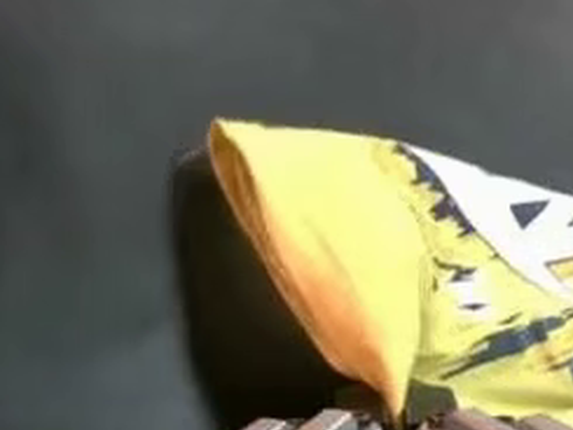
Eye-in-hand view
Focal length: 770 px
### ok so the point at <136, 267> and the point at <571, 111>, which one is further away from the camera in this shot
A) the point at <571, 111>
B) the point at <136, 267>
A

### What is the depth value of the point at <478, 244>?
A) 19.0 centimeters
B) 27.6 centimeters
B

### the depth at the point at <546, 340>?
A) 26.1 centimeters
B) 39.2 centimeters
A

### Can you tell me which is farther away, the point at <403, 15> or the point at <24, 148>?
A) the point at <24, 148>
B) the point at <403, 15>
B

### Is the point at <31, 174> less than 18 centimeters from the camera?
A) Yes
B) No
B

### how far between the point at <403, 15> and the point at <478, 244>
A) 15.8 centimeters
B) 31.4 centimeters
C) 8.0 centimeters
D) 4.0 centimeters
A

